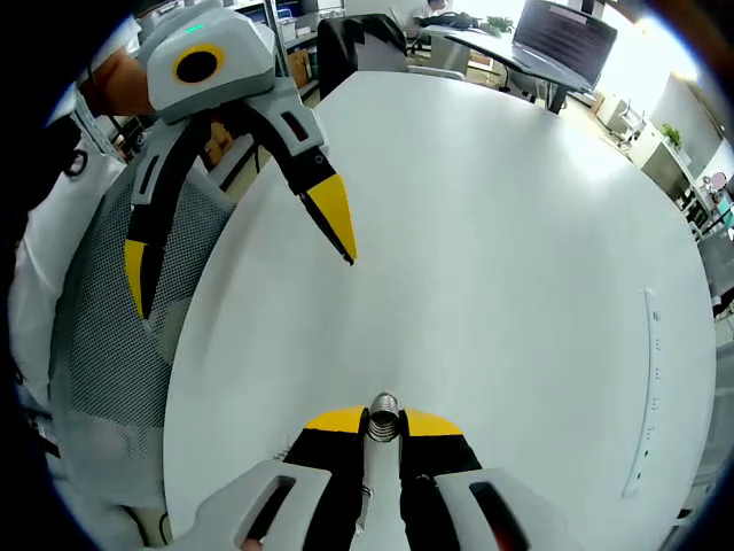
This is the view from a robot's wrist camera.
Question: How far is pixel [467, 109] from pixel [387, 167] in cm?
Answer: 23 centimeters

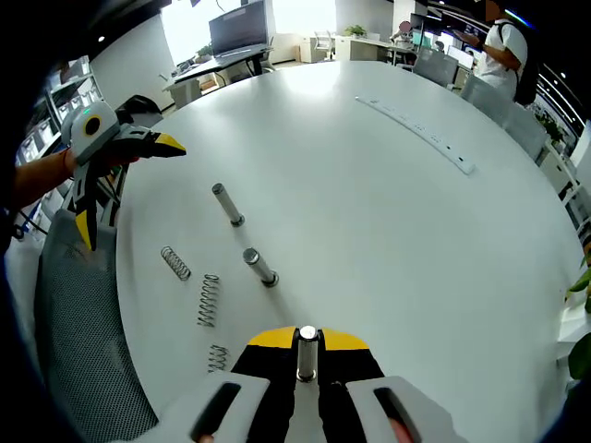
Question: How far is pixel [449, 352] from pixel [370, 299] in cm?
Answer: 11 centimeters

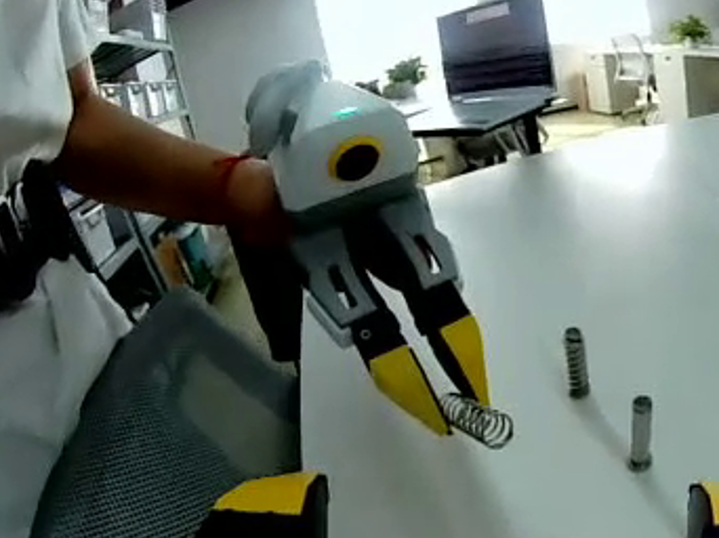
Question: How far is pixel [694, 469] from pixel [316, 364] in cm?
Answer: 36 centimeters

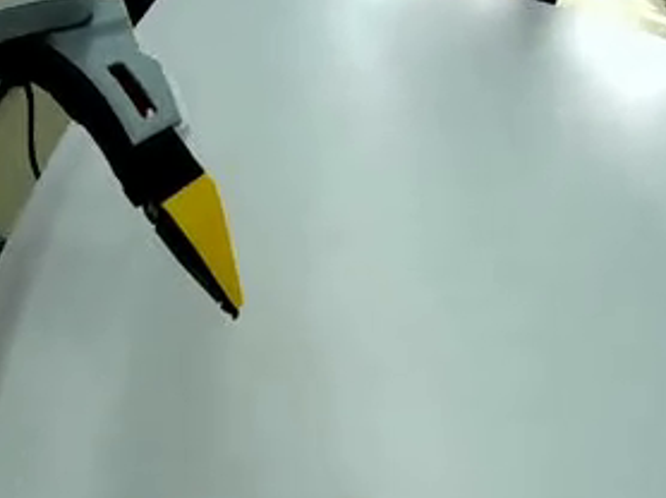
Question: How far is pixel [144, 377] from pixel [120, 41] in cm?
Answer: 16 centimeters

